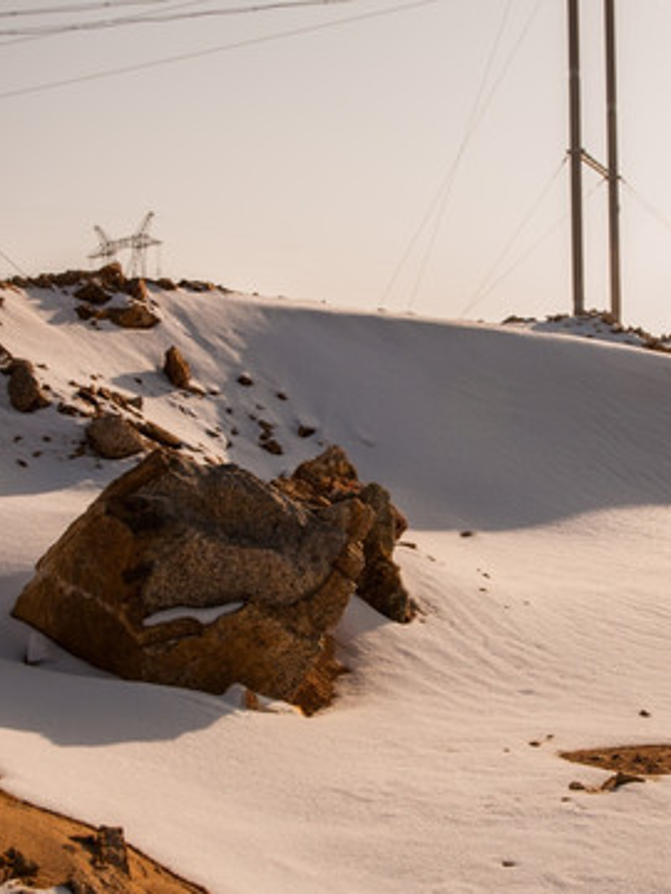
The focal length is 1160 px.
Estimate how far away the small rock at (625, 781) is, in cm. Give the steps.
Endpoints: (601, 790), (642, 776)
True size ≈ 22.8 cm
Size in pixels = √((642 - 601)² + (790 - 776)²) = 43 px
Depth = focal length · true size / size in pixels = 1160 · 22.8 / 43 = 615.1 cm
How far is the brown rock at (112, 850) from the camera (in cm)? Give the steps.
Endpoints: (116, 826), (122, 873)
True size ≈ 17.8 cm
Size in pixels = √((122 - 116)² + (873 - 826)²) = 47 px
Depth = focal length · true size / size in pixels = 1160 · 17.8 / 47 = 439.3 cm
